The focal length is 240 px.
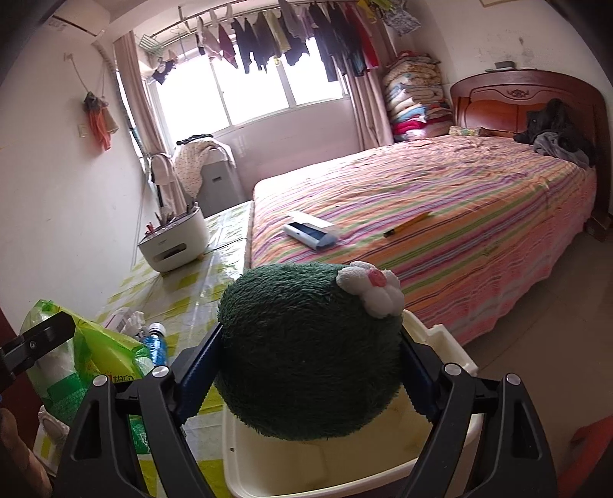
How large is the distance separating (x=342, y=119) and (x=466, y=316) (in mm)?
2802

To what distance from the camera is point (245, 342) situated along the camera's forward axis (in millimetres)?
90

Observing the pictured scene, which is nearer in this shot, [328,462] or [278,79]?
[328,462]

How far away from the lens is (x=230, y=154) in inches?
82.96

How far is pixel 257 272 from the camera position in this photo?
0.371 ft

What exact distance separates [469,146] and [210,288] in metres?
1.462

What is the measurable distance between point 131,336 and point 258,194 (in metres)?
1.008

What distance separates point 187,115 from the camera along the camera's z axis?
85.54 inches

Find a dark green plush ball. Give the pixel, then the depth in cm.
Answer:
(306, 352), 8.4 cm

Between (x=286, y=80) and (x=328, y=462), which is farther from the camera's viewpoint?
(x=286, y=80)

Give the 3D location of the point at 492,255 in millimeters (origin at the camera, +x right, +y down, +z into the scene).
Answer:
(425, -12, 417)

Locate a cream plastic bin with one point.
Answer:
(337, 467)

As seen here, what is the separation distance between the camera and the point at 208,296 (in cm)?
41.4

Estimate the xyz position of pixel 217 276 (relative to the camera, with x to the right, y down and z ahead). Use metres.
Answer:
(-0.191, 0.034, 0.478)

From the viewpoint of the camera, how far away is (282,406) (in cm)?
8.2

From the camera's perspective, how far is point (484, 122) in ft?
4.432

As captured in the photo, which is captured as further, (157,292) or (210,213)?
(210,213)

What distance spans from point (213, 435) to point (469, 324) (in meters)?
0.590

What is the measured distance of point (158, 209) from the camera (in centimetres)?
157.3
